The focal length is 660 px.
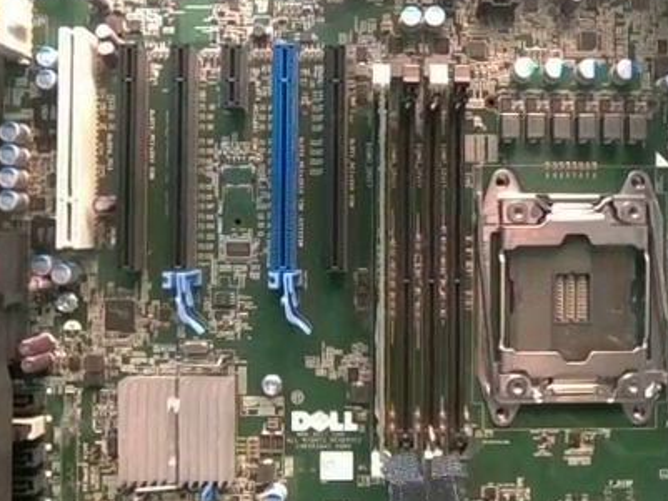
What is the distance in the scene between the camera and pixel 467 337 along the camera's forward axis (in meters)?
0.264

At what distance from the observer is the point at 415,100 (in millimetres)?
254

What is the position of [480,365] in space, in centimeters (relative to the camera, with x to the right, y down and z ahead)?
(6.0, 4.7, 26.4)

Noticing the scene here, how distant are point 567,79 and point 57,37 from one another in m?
0.210

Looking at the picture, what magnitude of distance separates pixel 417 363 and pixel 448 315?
0.076 feet

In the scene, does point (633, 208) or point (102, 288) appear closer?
point (633, 208)

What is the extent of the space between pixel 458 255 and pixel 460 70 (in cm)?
7.3

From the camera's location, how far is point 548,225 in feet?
0.833

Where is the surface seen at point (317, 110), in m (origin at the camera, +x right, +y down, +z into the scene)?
(-0.006, -0.057, 0.268)

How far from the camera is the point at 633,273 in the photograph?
0.846 ft

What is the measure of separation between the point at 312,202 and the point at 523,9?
118mm

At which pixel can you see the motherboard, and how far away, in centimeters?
(360, 391), 26.8 centimeters

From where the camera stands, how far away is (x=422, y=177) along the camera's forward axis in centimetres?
26.4

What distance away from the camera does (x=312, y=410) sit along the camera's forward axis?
0.270 meters

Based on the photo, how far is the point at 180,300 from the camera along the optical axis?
0.847ft

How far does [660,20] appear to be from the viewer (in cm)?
25.7
